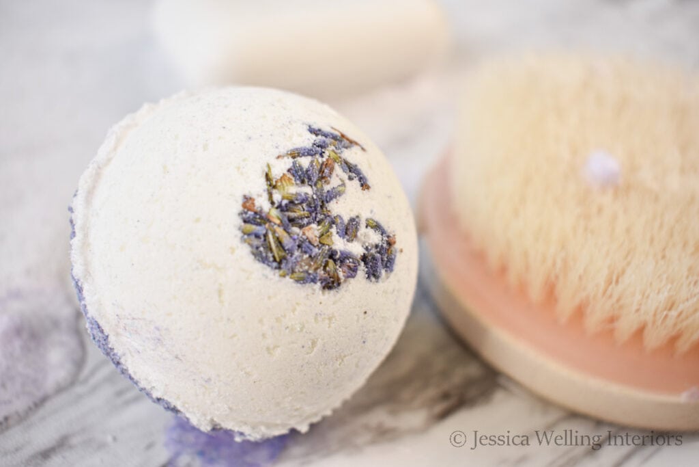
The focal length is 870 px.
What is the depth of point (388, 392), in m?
0.194
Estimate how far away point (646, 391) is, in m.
0.176
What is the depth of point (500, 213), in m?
0.197
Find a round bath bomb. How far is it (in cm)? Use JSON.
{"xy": [241, 256], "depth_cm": 14.9}
